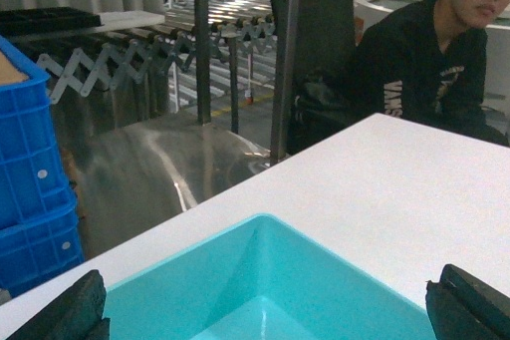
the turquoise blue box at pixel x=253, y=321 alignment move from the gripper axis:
right: 0.008 meters, down: 0.245 meters
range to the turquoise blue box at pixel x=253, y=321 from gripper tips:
0.314 meters
